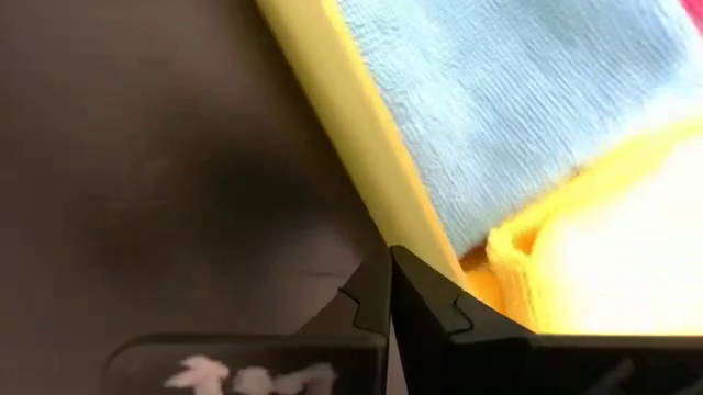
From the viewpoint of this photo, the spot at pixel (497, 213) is 150 millimetres away.
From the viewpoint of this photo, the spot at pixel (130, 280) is 120 millimetres away.
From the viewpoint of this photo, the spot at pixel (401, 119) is 135 millimetres away.
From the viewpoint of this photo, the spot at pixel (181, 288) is 128 millimetres away.
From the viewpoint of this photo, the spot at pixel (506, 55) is 144 millimetres away.
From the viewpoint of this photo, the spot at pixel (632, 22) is 147 millimetres away.
